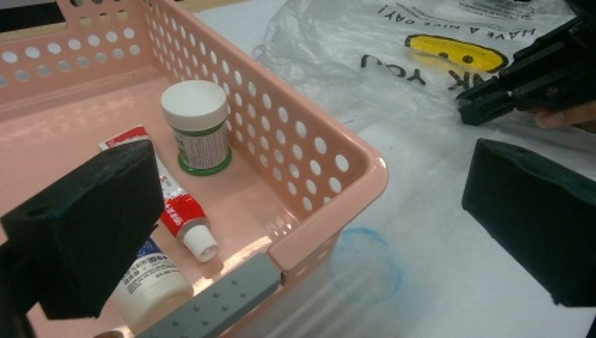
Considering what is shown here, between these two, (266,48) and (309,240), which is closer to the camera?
(309,240)

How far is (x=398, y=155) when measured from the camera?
0.251m

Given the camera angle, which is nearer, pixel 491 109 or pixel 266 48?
pixel 491 109

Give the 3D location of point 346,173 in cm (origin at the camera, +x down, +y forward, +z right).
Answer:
(0.2, 14.6, 2.3)

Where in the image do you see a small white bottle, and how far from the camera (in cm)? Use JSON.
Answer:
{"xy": [151, 278], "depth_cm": 13.8}

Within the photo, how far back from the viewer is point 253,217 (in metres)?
0.201

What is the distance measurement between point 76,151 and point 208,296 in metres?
0.206

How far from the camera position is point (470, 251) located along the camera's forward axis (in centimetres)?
19.7

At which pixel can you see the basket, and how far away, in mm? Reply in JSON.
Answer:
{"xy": [352, 169], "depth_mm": 142}

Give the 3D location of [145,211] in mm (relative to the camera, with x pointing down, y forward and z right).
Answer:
(11, 76, -38)

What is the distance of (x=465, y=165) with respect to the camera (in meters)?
0.249

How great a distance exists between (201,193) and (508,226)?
180 millimetres

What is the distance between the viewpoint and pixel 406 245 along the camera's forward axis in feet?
0.642

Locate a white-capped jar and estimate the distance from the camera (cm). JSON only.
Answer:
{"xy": [196, 123], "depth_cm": 18.4}

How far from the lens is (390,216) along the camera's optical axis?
21.0cm

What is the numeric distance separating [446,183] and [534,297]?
0.292ft

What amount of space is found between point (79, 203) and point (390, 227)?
0.183 m

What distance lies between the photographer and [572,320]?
0.565 feet

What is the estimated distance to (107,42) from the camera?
0.271 m

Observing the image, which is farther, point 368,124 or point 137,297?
point 368,124
